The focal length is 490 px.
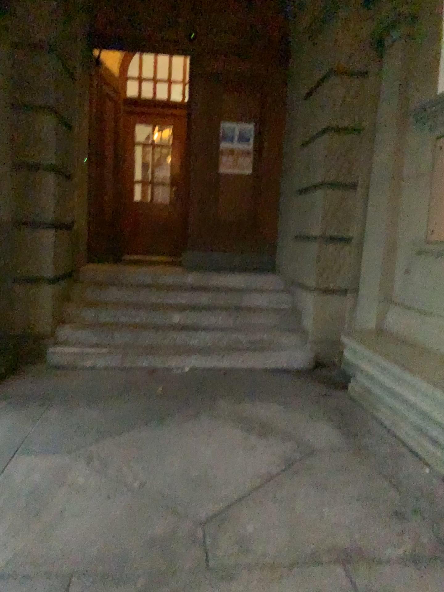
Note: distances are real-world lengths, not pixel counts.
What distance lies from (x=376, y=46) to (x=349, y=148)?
0.92 metres

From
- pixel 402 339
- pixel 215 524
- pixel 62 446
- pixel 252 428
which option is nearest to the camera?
pixel 215 524

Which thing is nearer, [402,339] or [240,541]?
[240,541]

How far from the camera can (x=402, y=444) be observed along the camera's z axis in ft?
9.39

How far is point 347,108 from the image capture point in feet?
15.1

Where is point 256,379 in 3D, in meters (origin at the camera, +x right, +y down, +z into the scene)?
(0.30, 0.75, 4.11)

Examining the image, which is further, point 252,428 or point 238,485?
point 252,428

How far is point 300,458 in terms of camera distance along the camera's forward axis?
2.68 m

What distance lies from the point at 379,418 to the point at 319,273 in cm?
188

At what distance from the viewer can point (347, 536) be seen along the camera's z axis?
2.00 metres

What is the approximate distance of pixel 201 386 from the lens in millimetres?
3836

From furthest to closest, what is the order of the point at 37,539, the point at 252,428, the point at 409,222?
the point at 409,222 → the point at 252,428 → the point at 37,539

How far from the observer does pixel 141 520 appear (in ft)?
6.71

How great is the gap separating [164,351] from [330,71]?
121 inches

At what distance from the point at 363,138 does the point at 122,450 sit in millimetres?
3558

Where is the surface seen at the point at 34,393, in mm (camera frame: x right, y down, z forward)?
(-1346, 748, 3535)

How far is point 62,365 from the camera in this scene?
4172 millimetres

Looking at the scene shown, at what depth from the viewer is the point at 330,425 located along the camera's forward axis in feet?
10.3

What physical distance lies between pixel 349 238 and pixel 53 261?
2.79 meters

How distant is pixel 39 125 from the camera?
4340mm

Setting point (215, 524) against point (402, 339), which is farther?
point (402, 339)

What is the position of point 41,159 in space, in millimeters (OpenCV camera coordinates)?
(-1596, -1155, 4355)

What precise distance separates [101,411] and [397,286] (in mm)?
2510
